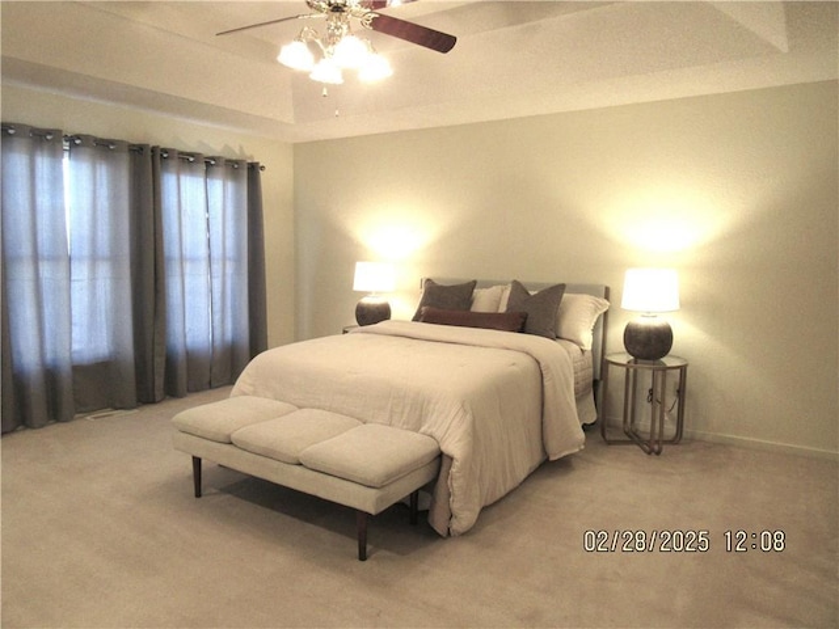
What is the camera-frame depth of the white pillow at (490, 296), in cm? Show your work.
Edges: (472, 298), (506, 298)
Real size across the view ≈ 26.0 cm
Size in pixels = 506 - 472 = 34 px
Focal length ≈ 590 px
Depth = focal length × real size / size in pixels = 590 × 26.0 / 34 = 451.2 cm
